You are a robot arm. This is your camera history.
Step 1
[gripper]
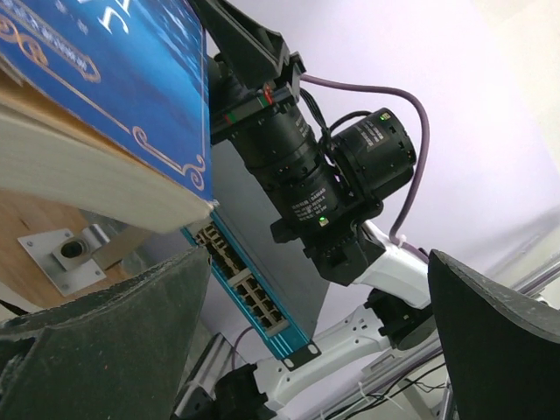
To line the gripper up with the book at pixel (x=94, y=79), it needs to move 6.3 centimetres left.
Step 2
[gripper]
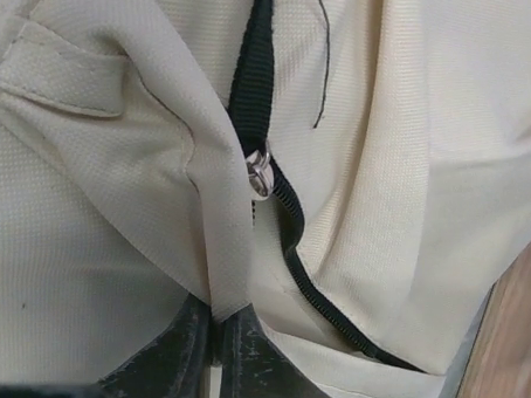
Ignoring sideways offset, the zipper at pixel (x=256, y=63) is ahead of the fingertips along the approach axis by 3.5 centimetres.
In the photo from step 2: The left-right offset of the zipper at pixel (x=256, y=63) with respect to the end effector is 0.9 centimetres right.
